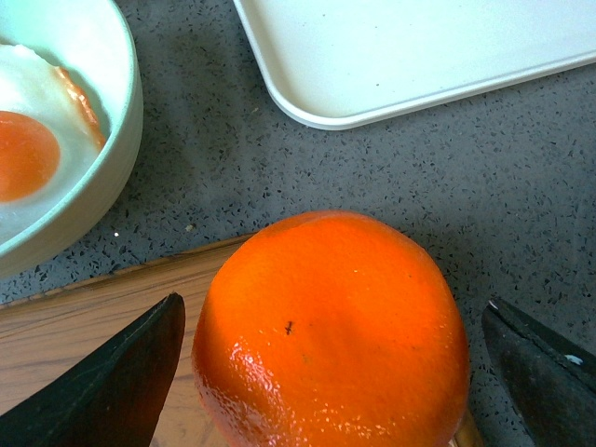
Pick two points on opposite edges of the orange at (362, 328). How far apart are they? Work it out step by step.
True span ≈ 6.3 cm
Edges: (196, 328), (464, 328)
Apparent span = 464 - 196 = 268 px
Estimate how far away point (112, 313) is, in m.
0.136
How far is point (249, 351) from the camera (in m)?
0.078
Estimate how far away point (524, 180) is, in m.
0.182
